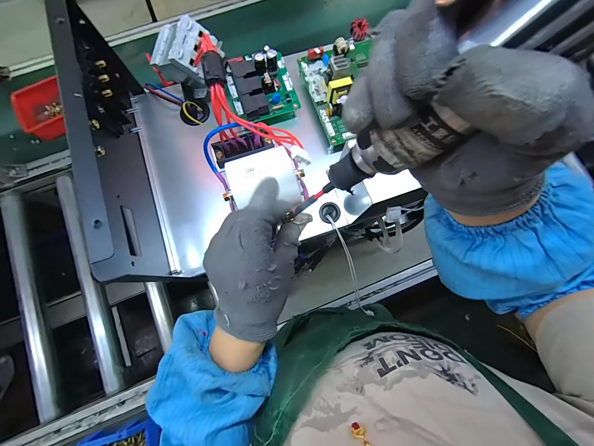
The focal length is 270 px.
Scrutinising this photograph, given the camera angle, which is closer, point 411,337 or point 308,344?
point 411,337

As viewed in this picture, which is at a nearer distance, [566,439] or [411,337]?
[566,439]

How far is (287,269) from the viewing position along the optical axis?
245mm

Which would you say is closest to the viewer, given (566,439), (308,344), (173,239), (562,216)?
(566,439)

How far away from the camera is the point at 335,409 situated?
21.1cm

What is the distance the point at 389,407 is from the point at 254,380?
0.11 metres

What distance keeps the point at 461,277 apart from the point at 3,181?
105.4 cm

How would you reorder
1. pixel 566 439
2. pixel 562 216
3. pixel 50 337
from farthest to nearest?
pixel 50 337 > pixel 562 216 > pixel 566 439

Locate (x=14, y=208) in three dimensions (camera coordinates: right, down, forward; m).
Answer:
(-0.758, -0.038, 0.714)

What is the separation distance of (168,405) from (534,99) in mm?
321

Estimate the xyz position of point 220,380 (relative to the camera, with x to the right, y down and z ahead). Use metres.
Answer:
(-0.064, 0.131, 0.221)

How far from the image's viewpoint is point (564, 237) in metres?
0.18

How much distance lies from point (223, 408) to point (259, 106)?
1.122 ft

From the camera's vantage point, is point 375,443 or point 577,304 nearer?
point 375,443

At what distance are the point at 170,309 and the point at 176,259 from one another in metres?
0.40

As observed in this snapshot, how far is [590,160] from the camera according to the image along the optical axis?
2.708 ft

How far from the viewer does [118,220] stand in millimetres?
263

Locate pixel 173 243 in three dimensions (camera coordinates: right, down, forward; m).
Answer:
(-0.169, 0.028, 0.363)

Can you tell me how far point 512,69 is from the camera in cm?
8.1

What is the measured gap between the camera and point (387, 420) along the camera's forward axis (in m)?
0.19

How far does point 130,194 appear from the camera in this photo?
0.998 ft

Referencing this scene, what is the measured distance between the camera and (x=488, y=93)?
0.278ft

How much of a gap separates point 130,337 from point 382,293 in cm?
84.3
